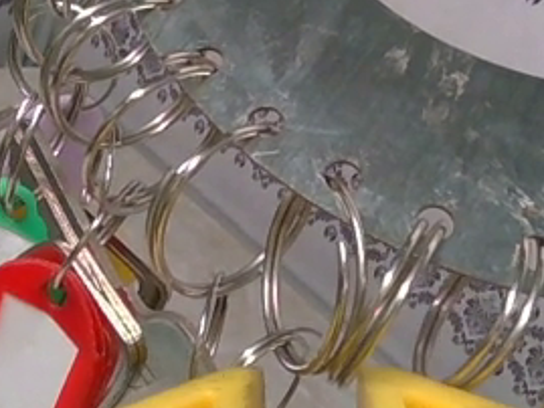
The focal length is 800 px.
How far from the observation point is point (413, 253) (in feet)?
0.28

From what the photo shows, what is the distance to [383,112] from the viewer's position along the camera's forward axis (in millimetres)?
92

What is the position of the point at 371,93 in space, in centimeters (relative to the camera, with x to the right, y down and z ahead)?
(1.2, -1.3, 9.3)

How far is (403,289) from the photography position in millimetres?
88

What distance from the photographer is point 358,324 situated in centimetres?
9.0

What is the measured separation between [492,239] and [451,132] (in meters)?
0.01

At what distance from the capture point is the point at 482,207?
0.09m

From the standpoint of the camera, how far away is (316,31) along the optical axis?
3.78 inches

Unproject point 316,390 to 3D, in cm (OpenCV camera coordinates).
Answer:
(3.3, 13.5, 60.1)

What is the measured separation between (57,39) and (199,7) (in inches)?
0.77

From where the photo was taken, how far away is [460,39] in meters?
0.62

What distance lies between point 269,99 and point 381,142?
0.55 inches

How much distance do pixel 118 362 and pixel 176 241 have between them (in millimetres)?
588

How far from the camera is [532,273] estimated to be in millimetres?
84

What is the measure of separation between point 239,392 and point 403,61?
0.137 ft

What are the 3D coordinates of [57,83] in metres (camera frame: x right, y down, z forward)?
(-0.028, -0.016, 0.105)

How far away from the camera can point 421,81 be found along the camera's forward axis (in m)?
0.09
